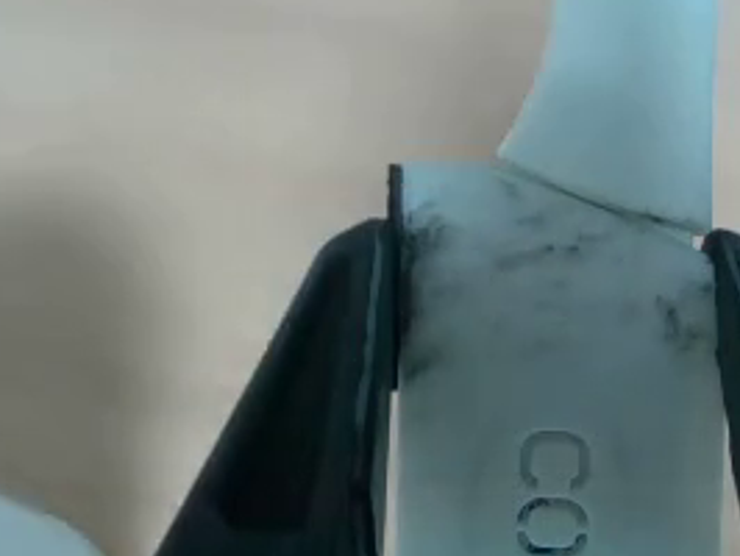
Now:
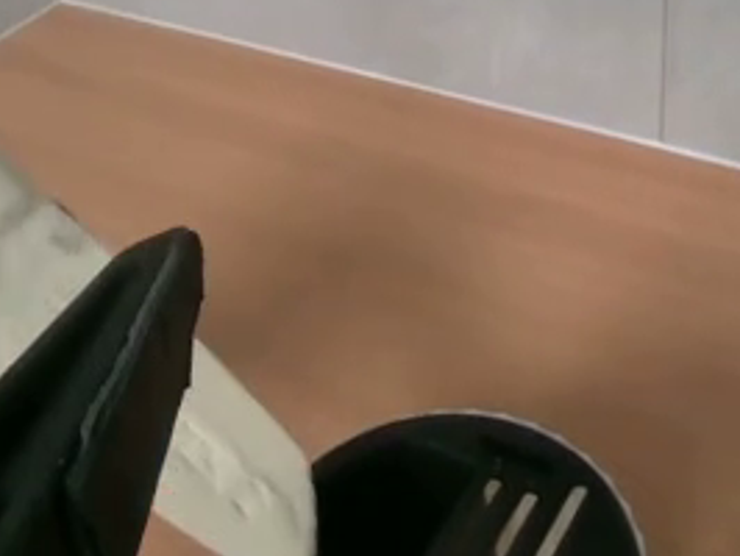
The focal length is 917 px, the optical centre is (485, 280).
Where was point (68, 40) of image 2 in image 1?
out of view
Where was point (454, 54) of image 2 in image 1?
out of view
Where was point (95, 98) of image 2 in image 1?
out of view
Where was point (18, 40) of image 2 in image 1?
out of view
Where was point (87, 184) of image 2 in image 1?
out of view
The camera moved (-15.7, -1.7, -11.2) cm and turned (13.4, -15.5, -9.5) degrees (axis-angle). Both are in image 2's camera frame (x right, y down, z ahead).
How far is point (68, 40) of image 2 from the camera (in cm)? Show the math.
Match in image 1: out of view, so can't triangulate
Depth ≈ 107.6 cm
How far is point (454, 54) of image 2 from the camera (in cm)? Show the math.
Match in image 1: out of view, so can't triangulate
Depth ≈ 85.6 cm
